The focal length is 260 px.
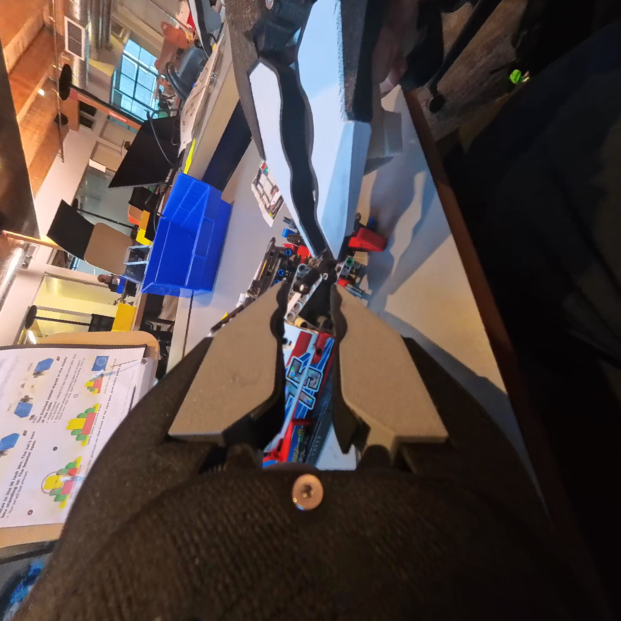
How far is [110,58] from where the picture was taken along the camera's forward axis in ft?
15.733

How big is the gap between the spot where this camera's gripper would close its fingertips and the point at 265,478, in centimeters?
11.2

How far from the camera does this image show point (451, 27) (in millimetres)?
1037

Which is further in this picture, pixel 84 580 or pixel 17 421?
pixel 17 421

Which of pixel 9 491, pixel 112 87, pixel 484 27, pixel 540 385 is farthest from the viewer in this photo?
pixel 112 87

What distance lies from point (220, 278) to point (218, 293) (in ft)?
0.106

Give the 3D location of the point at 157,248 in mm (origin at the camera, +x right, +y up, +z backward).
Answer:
(-405, 165, -692)

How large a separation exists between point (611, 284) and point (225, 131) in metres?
0.606

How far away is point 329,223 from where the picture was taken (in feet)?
0.442

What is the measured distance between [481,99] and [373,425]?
3.966 ft

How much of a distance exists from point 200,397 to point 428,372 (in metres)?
0.067

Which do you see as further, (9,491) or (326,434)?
(9,491)

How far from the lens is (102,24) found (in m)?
4.623

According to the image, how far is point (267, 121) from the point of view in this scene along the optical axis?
0.140m

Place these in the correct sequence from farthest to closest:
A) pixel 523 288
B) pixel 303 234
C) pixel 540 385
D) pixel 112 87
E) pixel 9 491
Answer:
pixel 112 87 > pixel 9 491 > pixel 523 288 > pixel 540 385 > pixel 303 234

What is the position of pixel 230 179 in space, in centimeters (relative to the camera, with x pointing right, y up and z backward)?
(-18.3, 29.9, -59.5)

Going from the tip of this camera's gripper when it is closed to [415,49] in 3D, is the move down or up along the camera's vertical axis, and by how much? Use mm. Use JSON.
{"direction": "up", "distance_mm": 143}

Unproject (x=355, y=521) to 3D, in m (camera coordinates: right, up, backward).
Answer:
(0.008, -0.037, -0.046)

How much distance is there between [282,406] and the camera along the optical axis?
76 mm

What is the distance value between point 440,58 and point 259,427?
0.775 feet

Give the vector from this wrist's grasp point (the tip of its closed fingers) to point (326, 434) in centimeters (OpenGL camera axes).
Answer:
(1.2, -10.3, -3.3)

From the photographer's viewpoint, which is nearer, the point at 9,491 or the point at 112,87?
the point at 9,491

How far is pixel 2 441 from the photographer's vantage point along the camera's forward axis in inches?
17.29

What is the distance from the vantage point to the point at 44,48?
4.614 metres

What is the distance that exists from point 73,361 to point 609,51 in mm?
798

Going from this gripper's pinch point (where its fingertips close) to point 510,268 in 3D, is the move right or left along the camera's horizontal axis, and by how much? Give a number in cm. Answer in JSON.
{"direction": "right", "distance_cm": 16.4}

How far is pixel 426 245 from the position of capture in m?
0.155
